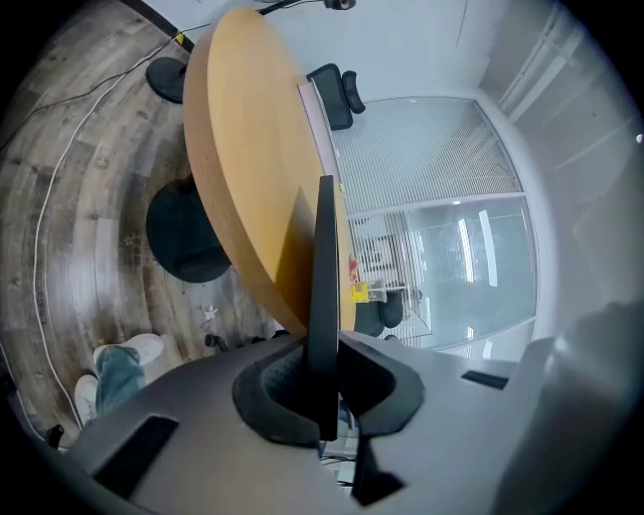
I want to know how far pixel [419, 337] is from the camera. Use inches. ~36.6 inches
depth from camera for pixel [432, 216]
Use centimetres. ~91.5 centimetres
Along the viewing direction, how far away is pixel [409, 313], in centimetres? ~95.7 centimetres
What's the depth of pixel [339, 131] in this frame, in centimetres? ~105.6 centimetres
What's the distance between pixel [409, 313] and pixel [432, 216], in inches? ~27.7 inches
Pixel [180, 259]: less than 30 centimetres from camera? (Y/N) N
